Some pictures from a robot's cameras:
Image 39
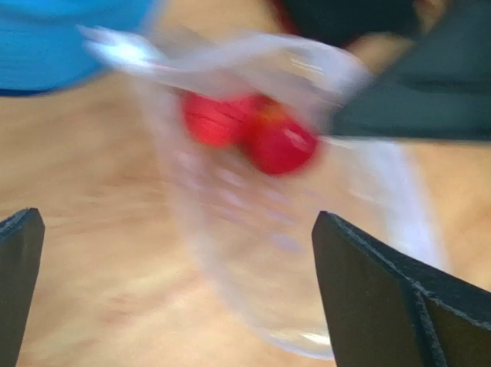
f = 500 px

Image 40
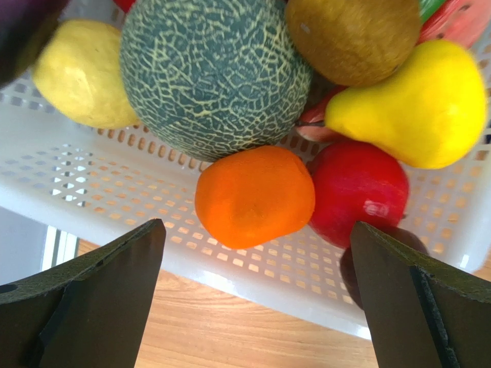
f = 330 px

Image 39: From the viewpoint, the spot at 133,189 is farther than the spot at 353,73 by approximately 9.0 in.
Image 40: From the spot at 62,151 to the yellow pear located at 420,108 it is 9.4 in.
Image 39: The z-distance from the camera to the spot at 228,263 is 18.9 in.
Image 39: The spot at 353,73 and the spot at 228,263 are 11.6 in apart.
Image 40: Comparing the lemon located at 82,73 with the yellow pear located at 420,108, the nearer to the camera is the yellow pear.
